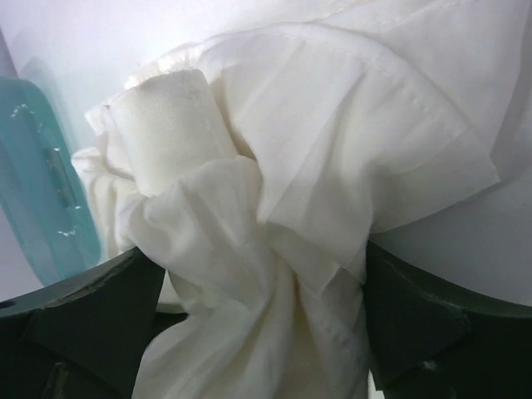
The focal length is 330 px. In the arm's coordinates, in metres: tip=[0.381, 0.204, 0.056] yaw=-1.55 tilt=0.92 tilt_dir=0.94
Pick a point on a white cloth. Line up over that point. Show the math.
White cloth: at (366, 141)
Going straight down, the gripper lands at: (294, 226)
Offset right in the image ≈ 0.046 m
Offset up in the image ≈ 0.051 m
Image right, in the arm's axes = (cos(yaw), sin(yaw)) = (cos(-1.55), sin(-1.55)) = (0.021, -1.000)
Image up, in the arm's axes = (-sin(yaw), cos(yaw)) = (1.000, 0.021)
Move = offset right × image right + offset up × image up = 0.046 × (0.021, -1.000) + 0.051 × (1.000, 0.021) = (0.052, -0.045) m
Goal = tip + move = (0.381, 0.204) + (0.052, -0.045) = (0.433, 0.159) m
Length of the move = √(0.052² + (-0.045)²) = 0.069 m
Lined up before the move (within 0.02 m)? 0.069 ≥ 0.02, so no
